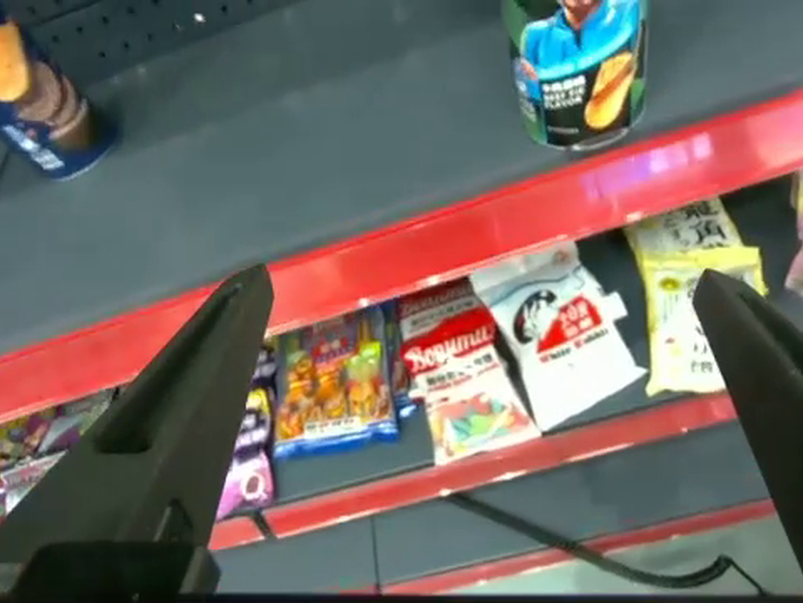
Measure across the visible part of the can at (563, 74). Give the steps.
Physical size ≈ 6.0 cm
Edges: (514, 74), (643, 74)
Size in the image = 643 − 514 = 129 px
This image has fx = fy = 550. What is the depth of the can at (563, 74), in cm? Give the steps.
Depth = focal length × physical size ÷ size in the image = 550 × 6.0 ÷ 129 = 25.6 cm
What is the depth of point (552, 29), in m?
0.235
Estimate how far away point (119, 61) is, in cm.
49.8
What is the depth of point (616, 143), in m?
0.278
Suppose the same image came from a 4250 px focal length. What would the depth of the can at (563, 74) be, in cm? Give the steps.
Depth = focal length × physical size ÷ size in the image = 4250 × 6.0 ÷ 129 = 197.7 cm
